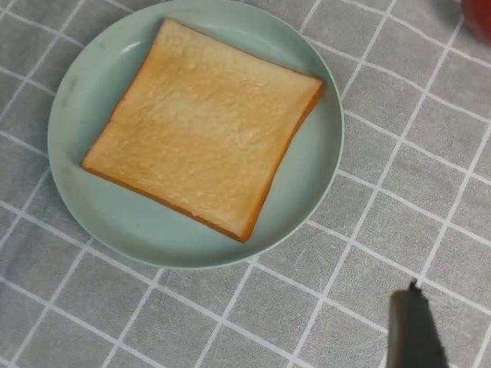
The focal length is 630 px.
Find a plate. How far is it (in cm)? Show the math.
Pixel: (131, 222)
Edges: (48, 133), (343, 133)
Size in the image = 343 - 48 = 295 px
Real size ≈ 18.8 cm
Distance from the camera = focal length * real size / size in the image = 630 * 18.8 / 295 = 40.1 cm
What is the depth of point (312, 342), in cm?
37.4
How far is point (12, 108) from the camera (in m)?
0.423
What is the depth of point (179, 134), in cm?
38.7
